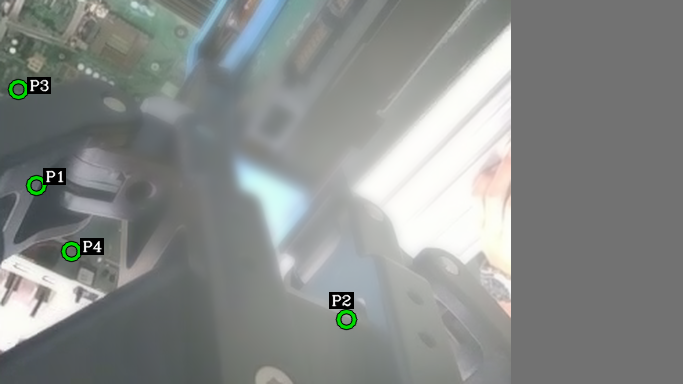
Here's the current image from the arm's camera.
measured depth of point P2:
93 millimetres
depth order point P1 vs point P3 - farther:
point P3
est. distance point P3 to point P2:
455 millimetres
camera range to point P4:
417 millimetres
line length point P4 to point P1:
342 millimetres
